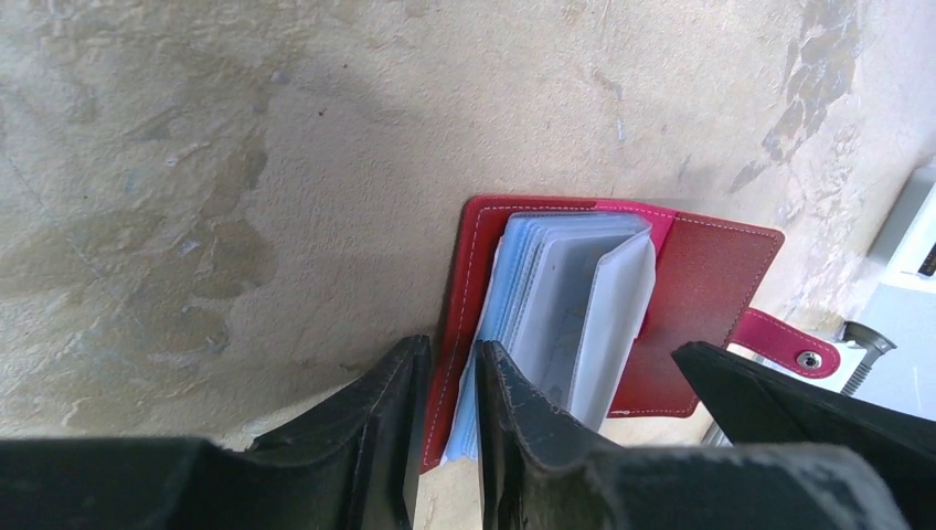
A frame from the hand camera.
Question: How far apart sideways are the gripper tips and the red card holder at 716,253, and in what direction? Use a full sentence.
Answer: Seen from the wrist camera, the red card holder at 716,253 is offset from the fingertips by 10.9 centimetres right.

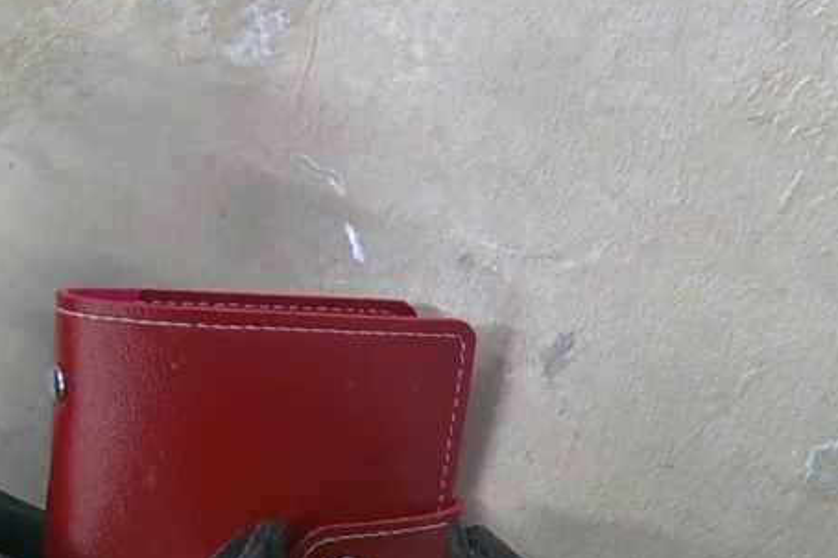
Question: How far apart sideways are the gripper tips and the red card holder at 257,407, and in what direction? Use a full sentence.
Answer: Seen from the wrist camera, the red card holder at 257,407 is offset from the fingertips by 2.0 centimetres left.

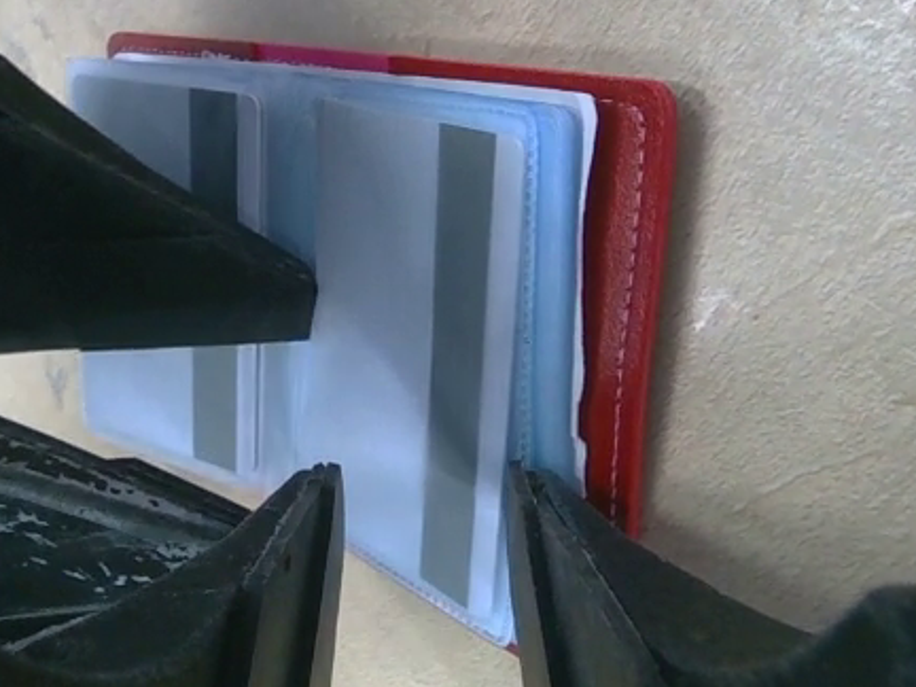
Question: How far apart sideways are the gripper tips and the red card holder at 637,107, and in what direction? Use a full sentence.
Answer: Seen from the wrist camera, the red card holder at 637,107 is offset from the fingertips by 3.0 centimetres right.

